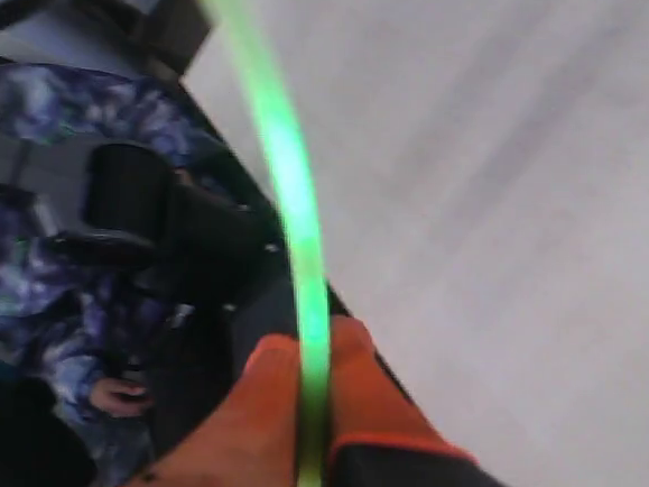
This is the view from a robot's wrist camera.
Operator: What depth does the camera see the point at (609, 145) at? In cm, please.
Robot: 33 cm
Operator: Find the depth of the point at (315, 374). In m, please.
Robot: 0.09 m
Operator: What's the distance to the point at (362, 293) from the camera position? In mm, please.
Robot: 435 mm
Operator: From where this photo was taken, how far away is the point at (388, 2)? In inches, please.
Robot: 21 in
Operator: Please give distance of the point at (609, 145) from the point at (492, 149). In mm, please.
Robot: 78 mm
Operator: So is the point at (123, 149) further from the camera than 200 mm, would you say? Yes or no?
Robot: yes
